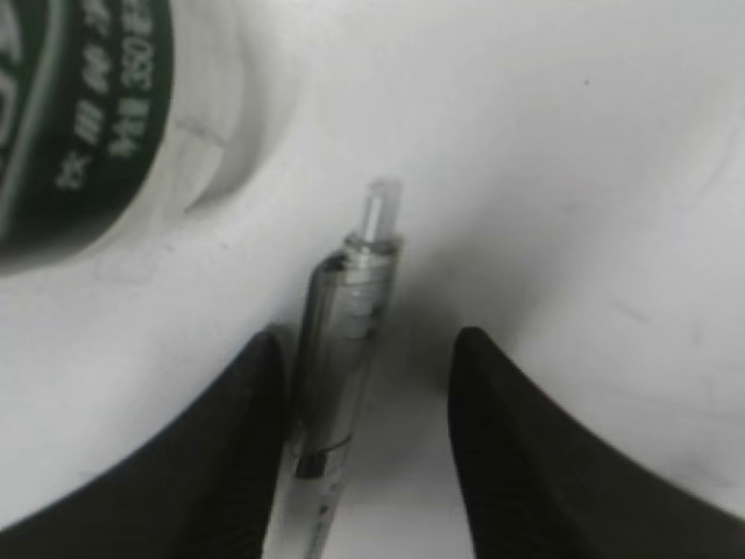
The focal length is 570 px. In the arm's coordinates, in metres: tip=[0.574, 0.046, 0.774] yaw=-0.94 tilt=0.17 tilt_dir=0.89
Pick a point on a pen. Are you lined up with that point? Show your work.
Pen: pixel (343, 349)
Where the gripper would land: (369, 377)
Gap right in the picture ≈ -0.004 m
Gap up in the picture ≈ 0.013 m
Picture right, in the arm's axes = (cos(yaw), sin(yaw)) = (cos(-0.94), sin(-0.94)) = (0.590, -0.808)
Picture up, in the arm's axes = (-sin(yaw), cos(yaw)) = (0.808, 0.590)
Move = gap right * picture right + gap up * picture up = -0.004 * (0.590, -0.808) + 0.013 * (0.808, 0.590) = (0.008, 0.011) m
New position = tip + move = (0.574, 0.046) + (0.008, 0.011) = (0.582, 0.057) m
Distance to move = sqrt(0.008^2 + 0.011^2) = 0.014 m
Lined up (within 0.02 m)? 0.014 < 0.02, so yes
